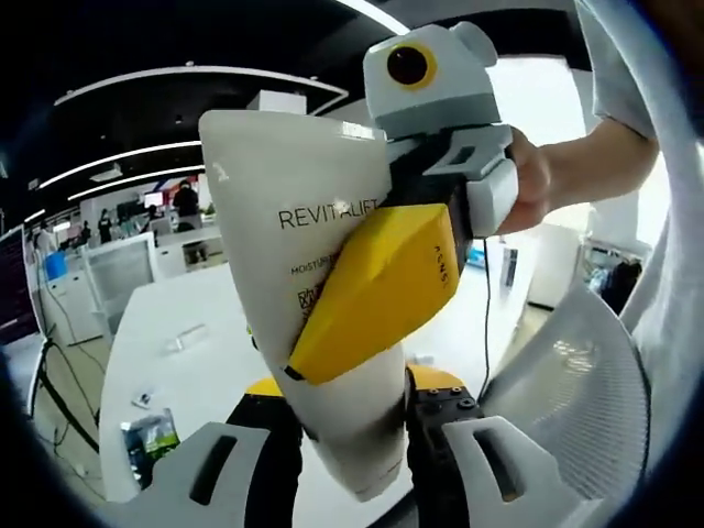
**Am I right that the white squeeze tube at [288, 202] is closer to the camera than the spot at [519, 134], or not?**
yes

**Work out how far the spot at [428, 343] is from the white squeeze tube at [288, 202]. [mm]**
457 mm

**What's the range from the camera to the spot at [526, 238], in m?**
1.491 m

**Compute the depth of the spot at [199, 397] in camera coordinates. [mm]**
278 mm

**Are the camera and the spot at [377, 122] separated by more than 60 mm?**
yes

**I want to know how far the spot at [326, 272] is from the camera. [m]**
0.050 m

